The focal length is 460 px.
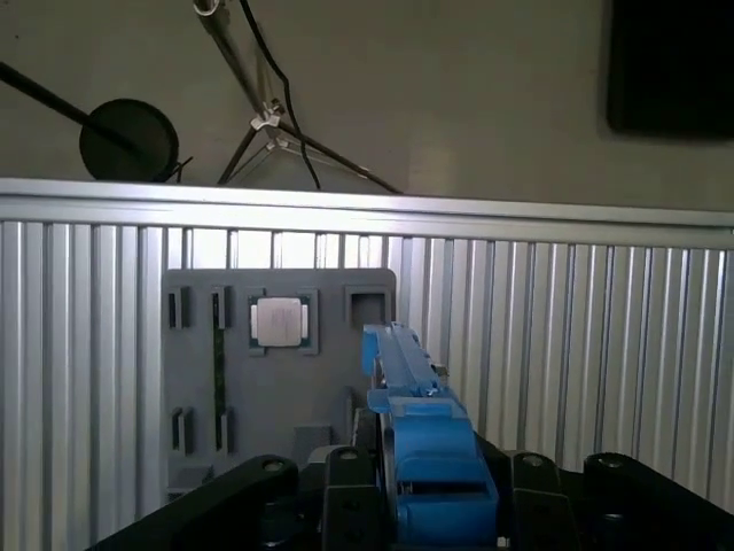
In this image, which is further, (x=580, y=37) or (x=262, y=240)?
(x=580, y=37)

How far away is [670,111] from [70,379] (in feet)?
5.131

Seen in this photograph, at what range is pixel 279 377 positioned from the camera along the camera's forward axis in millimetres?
406

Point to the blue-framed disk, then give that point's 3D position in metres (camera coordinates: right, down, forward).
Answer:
[401,357], at (0.013, 0.029, 0.174)

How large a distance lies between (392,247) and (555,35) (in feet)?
4.173

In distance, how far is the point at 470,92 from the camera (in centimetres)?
130.0

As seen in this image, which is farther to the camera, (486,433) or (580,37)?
(580,37)

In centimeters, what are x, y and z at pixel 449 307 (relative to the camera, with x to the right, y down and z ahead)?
(7.9, 2.4, 43.8)

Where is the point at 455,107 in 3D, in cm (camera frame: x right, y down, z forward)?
(25.5, -49.8, 129.2)

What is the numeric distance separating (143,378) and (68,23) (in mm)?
1242

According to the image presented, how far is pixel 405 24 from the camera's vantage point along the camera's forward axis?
1292 millimetres

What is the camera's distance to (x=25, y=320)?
390 millimetres

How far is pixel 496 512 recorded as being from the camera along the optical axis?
101 millimetres

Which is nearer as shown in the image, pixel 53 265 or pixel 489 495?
pixel 489 495

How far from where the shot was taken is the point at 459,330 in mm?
436

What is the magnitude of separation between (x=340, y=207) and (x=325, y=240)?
0.034 m

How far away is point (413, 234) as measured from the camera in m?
0.432

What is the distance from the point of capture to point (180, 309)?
0.380 metres
